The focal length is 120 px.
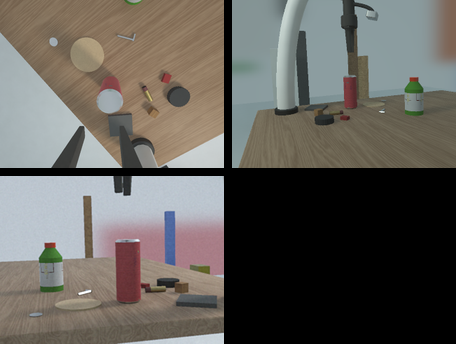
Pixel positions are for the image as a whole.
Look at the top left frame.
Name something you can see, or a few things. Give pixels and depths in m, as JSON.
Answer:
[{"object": "hex key", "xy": [128, 38], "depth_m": 0.319}, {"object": "coin", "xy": [53, 41], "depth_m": 0.326}, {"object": "block", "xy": [166, 78], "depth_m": 0.342}, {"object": "tile", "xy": [119, 121], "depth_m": 0.382}, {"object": "coaster", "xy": [87, 55], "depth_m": 0.333}, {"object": "cube", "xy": [153, 112], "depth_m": 0.357}]

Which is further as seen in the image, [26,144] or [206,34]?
[26,144]

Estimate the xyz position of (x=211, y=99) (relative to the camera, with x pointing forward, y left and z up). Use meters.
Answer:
(0.369, -0.313, -0.049)

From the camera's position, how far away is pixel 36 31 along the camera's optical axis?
321 millimetres

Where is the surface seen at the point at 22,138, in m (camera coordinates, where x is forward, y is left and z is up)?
(1.244, 0.944, -0.573)

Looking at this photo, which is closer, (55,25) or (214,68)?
(55,25)

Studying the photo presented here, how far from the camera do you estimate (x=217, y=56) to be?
335 mm

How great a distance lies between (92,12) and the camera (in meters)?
0.308

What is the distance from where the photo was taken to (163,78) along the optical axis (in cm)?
34.4

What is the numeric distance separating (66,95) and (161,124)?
32.6cm

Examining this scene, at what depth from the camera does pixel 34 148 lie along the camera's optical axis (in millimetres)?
1280

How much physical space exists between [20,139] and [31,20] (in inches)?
56.34

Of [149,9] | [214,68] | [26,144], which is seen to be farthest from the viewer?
[26,144]

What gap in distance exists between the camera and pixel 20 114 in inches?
46.17

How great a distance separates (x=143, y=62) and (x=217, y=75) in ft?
0.744

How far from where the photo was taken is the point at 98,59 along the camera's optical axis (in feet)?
1.101

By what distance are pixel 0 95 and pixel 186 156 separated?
2016mm

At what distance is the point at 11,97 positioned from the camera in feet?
3.690
